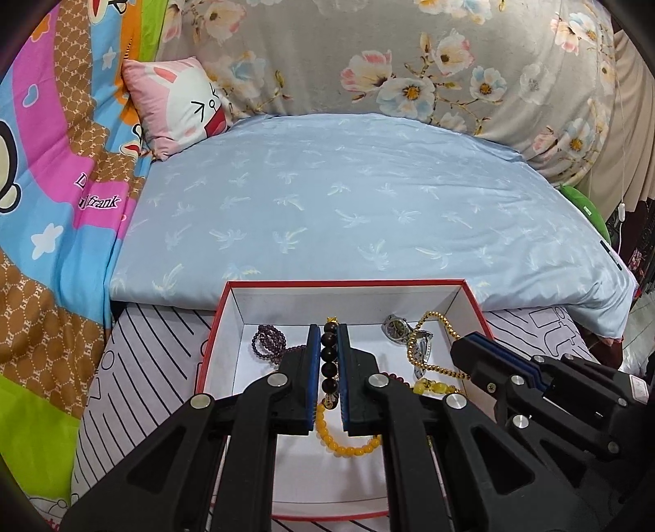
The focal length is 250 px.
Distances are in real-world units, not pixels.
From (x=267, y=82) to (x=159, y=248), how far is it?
0.75 m

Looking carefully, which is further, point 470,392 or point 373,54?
point 373,54

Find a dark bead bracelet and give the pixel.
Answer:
[330,356]

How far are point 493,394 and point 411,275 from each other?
18.9cm

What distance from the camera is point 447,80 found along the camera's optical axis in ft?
2.13

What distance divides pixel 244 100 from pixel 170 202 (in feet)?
2.07

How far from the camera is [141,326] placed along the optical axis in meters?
0.23

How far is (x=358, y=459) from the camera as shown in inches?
6.13

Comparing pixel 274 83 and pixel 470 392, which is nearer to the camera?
pixel 470 392

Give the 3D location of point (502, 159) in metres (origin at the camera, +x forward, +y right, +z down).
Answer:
(0.751, 0.688, -0.420)

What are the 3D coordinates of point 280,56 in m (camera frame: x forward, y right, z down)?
(0.618, -0.160, -0.707)

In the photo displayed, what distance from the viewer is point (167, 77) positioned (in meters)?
0.44

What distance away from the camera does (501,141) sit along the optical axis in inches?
30.06

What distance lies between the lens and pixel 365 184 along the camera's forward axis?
426mm

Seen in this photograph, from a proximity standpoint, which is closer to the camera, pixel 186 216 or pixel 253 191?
pixel 186 216

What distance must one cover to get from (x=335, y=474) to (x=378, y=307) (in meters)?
0.16

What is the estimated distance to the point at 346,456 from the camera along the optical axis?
157 millimetres

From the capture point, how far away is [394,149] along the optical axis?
0.62 metres
